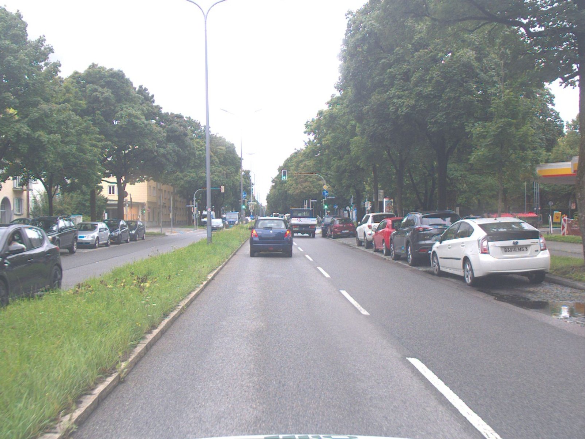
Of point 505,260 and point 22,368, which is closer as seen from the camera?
point 22,368

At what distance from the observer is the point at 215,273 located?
1513cm

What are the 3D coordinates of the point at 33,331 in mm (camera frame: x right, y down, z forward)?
(-2441, 1010, 5514)

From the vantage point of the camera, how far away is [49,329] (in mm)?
5659

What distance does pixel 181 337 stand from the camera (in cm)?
751

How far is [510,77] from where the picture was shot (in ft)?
54.9

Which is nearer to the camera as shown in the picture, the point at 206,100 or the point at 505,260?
the point at 505,260

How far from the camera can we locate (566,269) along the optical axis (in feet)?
47.2

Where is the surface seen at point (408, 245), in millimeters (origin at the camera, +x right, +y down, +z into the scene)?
(3875, 834, 19901)

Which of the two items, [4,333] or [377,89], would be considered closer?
[4,333]

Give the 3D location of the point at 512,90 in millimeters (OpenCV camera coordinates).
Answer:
(7366, -4103, 19893)

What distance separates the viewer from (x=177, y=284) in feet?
34.3

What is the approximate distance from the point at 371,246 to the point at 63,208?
39.0 metres

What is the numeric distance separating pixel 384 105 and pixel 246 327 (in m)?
17.8

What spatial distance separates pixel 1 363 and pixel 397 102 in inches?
769

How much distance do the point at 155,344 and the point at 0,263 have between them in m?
4.22

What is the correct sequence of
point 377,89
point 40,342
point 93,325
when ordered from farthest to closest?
point 377,89 → point 93,325 → point 40,342

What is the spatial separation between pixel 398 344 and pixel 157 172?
41796mm

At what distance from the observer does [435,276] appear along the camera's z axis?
1568 centimetres

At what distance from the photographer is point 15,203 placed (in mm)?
53208

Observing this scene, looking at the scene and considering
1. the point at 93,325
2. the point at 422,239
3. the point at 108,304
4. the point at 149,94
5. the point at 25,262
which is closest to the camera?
the point at 93,325

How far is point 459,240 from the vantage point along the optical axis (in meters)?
14.7

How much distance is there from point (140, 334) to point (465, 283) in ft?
31.6
